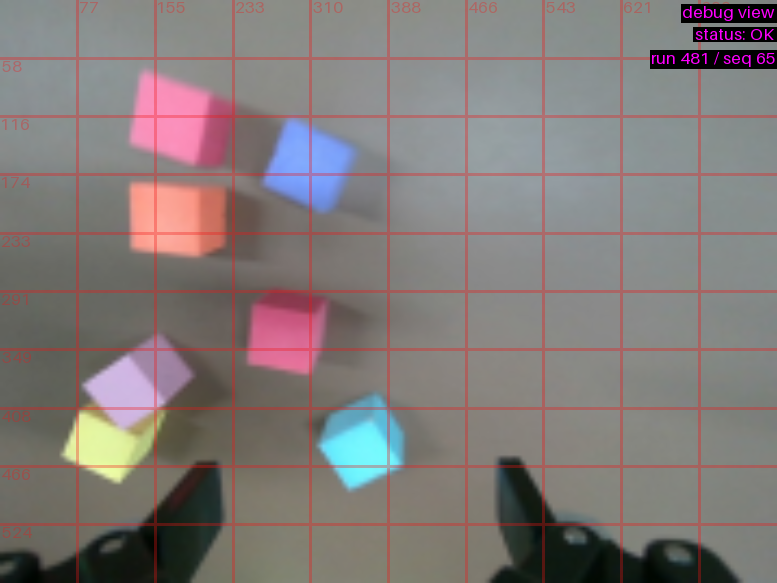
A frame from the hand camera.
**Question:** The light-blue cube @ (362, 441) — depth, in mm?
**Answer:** 454

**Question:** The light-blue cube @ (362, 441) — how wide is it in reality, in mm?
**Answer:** 82

